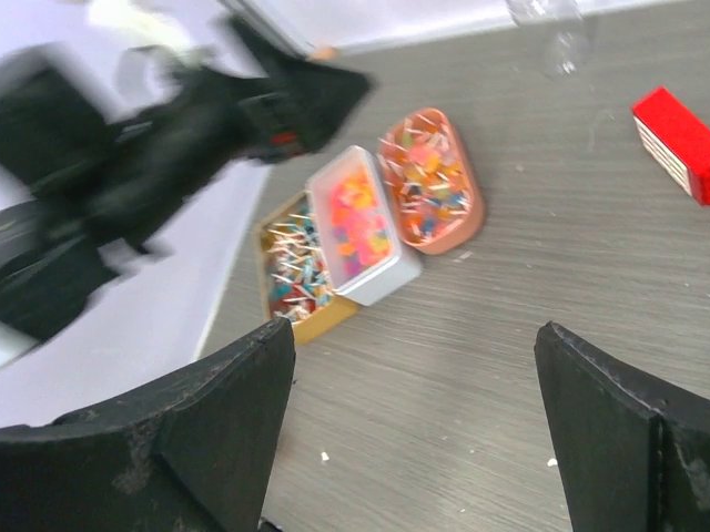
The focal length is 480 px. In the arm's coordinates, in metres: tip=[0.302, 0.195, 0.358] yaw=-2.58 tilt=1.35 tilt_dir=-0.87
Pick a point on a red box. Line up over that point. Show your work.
Red box: pixel (689, 150)
Spot straight below the gripper: (623, 433)
Error right in the picture ≈ 0.103 m
Error up in the picture ≈ 0.215 m
Picture right, in the arm's axes = (cos(yaw), sin(yaw)) = (cos(-2.58), sin(-2.58)) = (-0.846, -0.533)
Picture up, in the arm's axes = (-sin(yaw), cos(yaw)) = (0.533, -0.846)
Move = error right × picture right + error up × picture up = 0.103 × (-0.846, -0.533) + 0.215 × (0.533, -0.846) = (0.027, -0.237) m
Target = tip + move = (0.302, 0.195) + (0.027, -0.237) = (0.329, -0.042) m
Length of the move = √(0.027² + (-0.237)²) = 0.239 m
Lined up already (within 0.02 m)? 0.239 ≥ 0.02, so no
